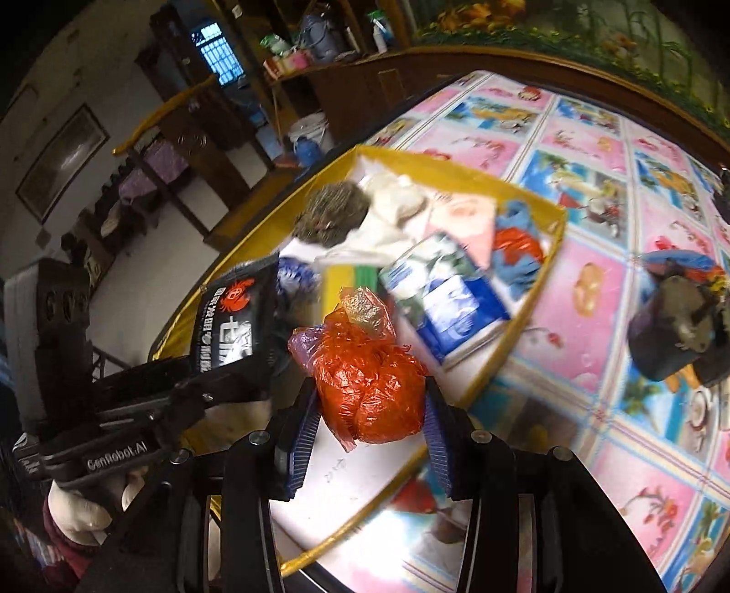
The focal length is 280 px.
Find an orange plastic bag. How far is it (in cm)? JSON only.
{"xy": [371, 386], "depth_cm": 10.8}
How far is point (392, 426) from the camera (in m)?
0.10
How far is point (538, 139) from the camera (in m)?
0.27
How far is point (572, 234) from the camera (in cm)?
19.3
